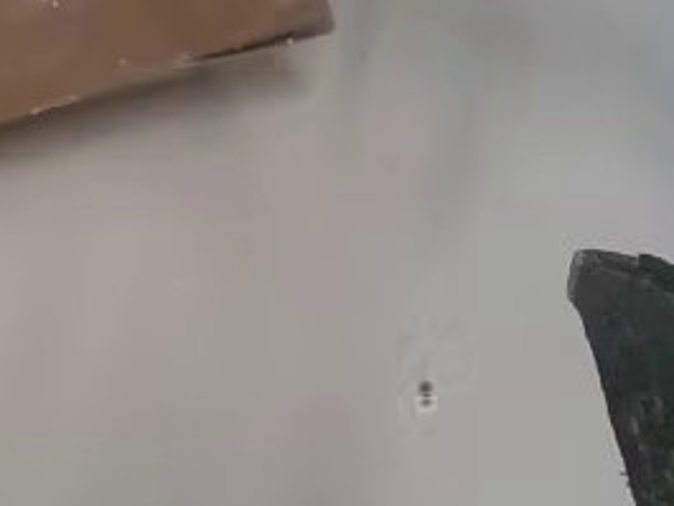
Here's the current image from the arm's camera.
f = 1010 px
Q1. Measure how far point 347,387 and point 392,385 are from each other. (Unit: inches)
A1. 0.5 in

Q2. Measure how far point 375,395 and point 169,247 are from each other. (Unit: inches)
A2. 3.1 in

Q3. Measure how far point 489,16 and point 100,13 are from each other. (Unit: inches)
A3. 6.7 in

